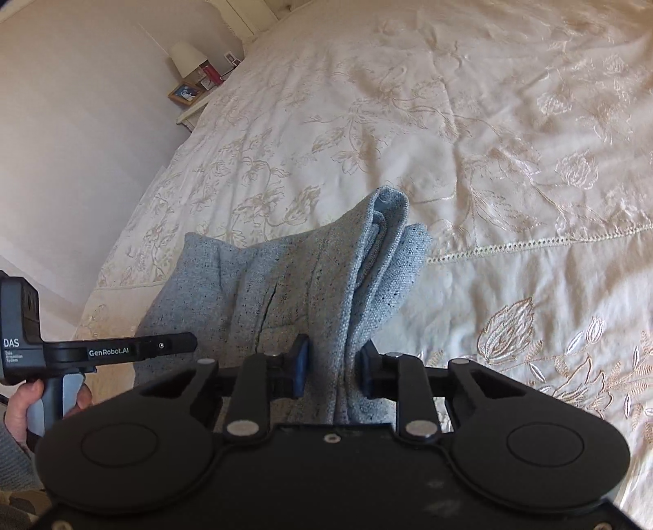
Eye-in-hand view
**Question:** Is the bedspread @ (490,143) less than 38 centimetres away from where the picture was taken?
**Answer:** Yes.

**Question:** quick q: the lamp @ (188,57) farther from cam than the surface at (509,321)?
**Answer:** Yes.

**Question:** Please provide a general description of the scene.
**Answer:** A black gripper is positioned at a speckled grey piece of fabric on a bed with a pale, embroidered cover. At the left, a hand holds a second black device, and a small bedside surface with a lamp and a framed picture stands in the background near a plain wall.

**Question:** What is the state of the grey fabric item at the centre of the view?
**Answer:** The grey fabric item is folded.

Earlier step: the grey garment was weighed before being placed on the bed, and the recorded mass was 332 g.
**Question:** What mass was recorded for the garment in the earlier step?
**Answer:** 332 g

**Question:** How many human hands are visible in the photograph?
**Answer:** One human hand is visible.

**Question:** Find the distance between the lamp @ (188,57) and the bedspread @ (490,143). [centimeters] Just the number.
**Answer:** 209.5

